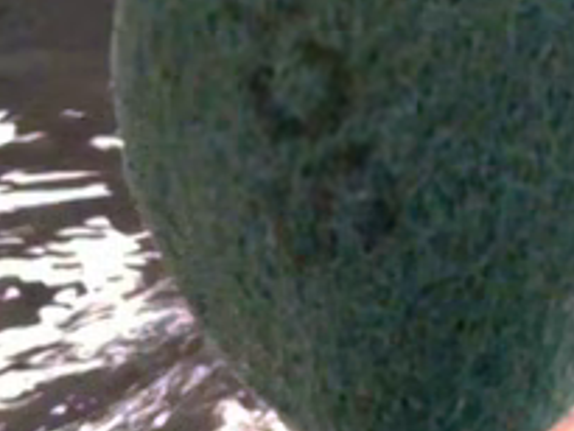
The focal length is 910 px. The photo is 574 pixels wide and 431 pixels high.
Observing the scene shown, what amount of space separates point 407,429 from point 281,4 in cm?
3.5

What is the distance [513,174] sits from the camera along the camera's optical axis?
68 millimetres

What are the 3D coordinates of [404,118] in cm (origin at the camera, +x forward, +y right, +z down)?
(6.8, 0.9, -0.7)

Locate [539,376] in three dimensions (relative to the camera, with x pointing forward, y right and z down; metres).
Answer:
(0.073, 0.021, 0.013)

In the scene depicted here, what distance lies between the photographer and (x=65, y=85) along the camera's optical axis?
0.191 metres

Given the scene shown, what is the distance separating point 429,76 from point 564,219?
0.051 feet

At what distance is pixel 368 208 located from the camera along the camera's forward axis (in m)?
0.070

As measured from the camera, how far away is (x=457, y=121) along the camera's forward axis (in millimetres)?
67

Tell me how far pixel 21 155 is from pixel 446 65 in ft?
0.472

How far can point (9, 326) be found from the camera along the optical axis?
0.664 ft

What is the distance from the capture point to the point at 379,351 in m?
0.073

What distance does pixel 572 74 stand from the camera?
66 millimetres

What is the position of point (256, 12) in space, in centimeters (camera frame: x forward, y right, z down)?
(7.0, -0.2, -1.6)

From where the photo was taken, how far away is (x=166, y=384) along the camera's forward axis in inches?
8.06

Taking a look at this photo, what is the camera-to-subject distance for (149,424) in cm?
20.7

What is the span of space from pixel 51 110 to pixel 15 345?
5.1 centimetres

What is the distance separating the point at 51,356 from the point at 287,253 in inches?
5.53
